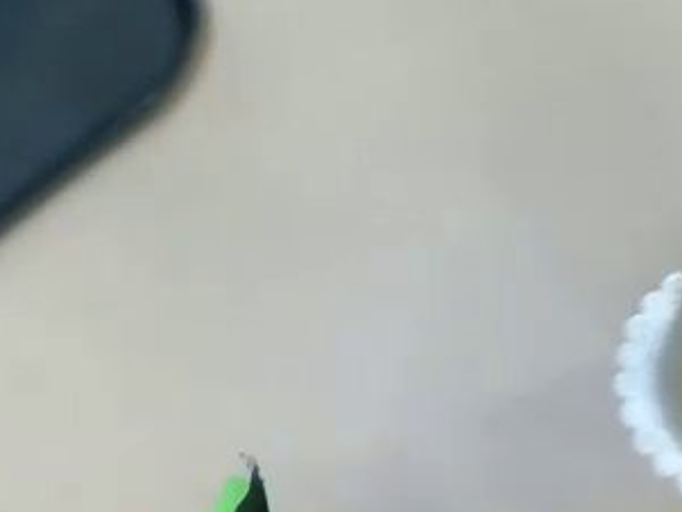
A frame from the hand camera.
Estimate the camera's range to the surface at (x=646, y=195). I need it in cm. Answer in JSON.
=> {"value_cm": 32.2}
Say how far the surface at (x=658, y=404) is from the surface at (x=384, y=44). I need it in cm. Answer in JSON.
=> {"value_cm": 20.2}
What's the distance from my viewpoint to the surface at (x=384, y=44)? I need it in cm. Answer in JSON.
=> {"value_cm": 37.3}
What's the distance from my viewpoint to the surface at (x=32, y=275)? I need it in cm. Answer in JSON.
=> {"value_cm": 38.1}
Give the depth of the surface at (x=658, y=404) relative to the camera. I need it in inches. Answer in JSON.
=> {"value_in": 11.6}
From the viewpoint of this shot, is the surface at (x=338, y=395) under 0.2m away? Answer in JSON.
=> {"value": false}
